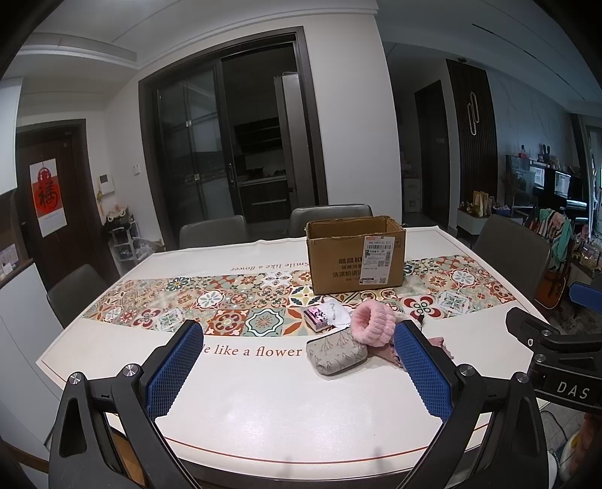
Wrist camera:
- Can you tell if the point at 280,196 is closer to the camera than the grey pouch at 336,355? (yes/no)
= No
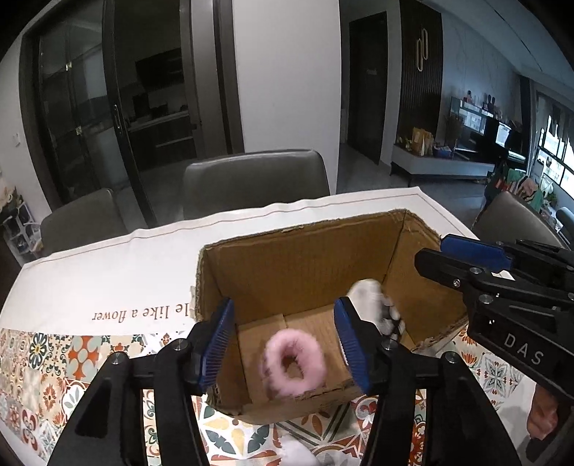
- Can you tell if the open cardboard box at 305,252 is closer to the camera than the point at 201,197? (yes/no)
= Yes
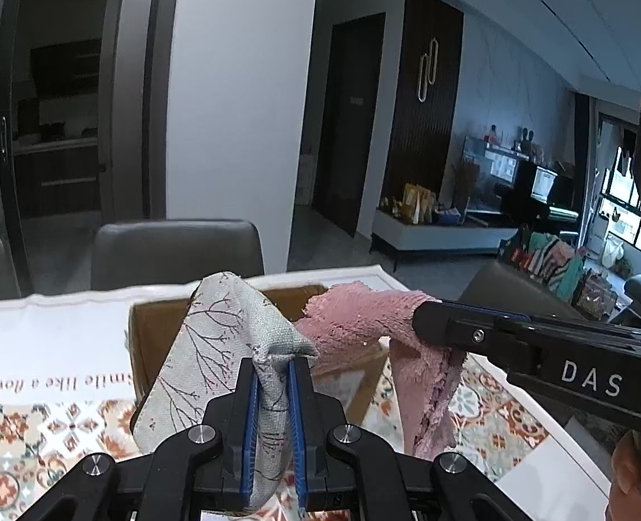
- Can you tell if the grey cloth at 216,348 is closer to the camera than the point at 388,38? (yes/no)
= Yes
